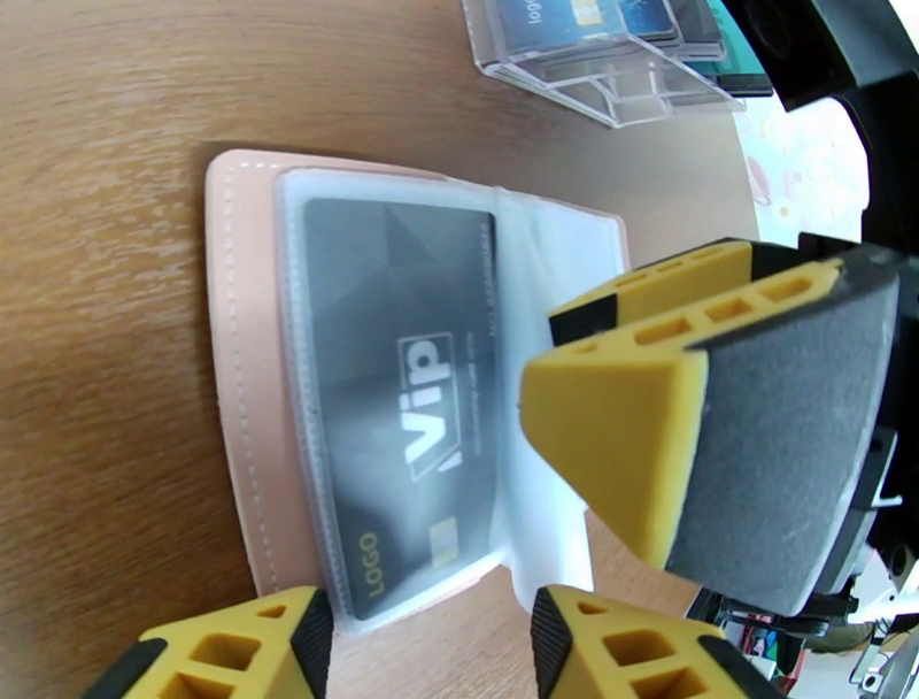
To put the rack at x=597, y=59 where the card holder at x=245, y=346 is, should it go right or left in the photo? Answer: left
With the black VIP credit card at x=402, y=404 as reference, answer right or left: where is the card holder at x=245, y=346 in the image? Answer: left
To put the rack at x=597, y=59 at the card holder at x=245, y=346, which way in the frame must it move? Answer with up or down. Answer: down
